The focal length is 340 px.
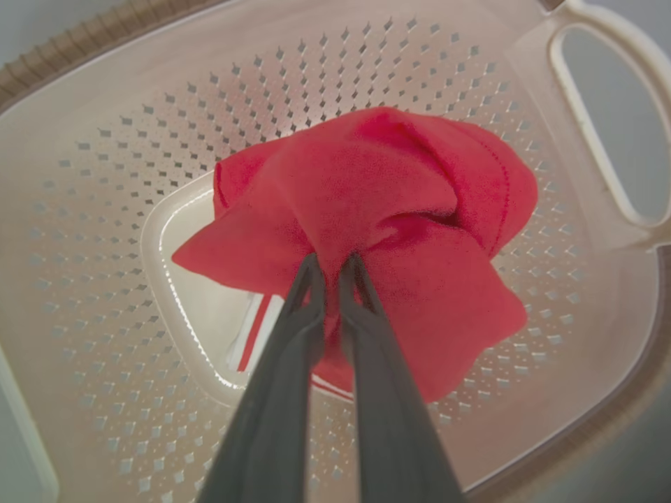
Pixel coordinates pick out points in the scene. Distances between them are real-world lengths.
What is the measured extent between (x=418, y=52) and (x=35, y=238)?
9.34 inches

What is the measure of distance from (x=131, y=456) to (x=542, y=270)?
262mm

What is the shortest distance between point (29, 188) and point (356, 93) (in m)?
0.197

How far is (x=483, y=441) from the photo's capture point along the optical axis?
0.158m

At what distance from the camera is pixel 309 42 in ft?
0.610

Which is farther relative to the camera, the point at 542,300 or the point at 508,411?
the point at 542,300

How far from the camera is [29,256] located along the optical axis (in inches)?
6.20

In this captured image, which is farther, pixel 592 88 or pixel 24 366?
pixel 592 88

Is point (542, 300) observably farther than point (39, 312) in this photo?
Yes

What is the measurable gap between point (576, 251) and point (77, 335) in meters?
0.282

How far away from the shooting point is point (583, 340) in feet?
0.598

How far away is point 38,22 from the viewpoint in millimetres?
197

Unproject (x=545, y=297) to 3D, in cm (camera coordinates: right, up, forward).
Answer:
(13.7, -3.0, 22.2)

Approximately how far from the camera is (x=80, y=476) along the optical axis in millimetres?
140

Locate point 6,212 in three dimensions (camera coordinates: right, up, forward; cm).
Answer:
(-14.4, 1.7, 14.7)

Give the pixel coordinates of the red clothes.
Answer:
[384,182]

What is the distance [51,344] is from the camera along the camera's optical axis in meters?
0.158

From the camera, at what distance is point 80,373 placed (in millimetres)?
166
